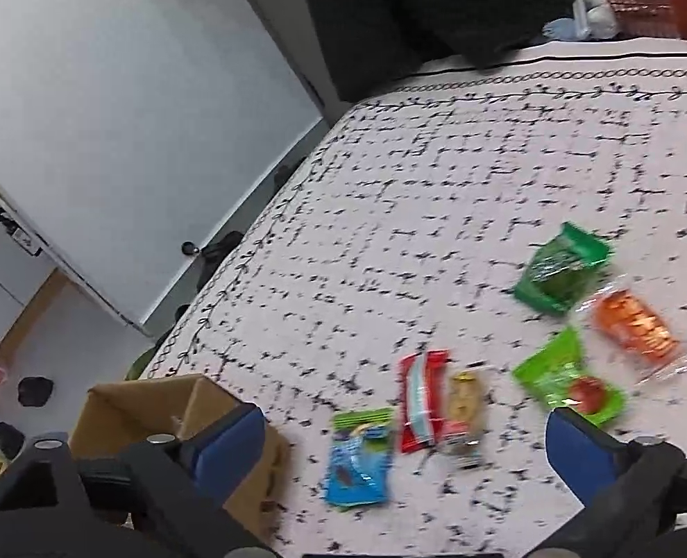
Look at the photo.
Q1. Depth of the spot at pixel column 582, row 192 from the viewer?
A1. Depth: 35.3 cm.

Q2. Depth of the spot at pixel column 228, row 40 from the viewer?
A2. Depth: 145.1 cm.

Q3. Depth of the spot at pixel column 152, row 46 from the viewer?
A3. Depth: 130.2 cm.

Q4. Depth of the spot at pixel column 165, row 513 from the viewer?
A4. Depth: 6.8 cm.

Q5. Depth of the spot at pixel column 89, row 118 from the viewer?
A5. Depth: 123.7 cm.

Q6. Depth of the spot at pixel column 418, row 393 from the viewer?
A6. Depth: 30.8 cm.

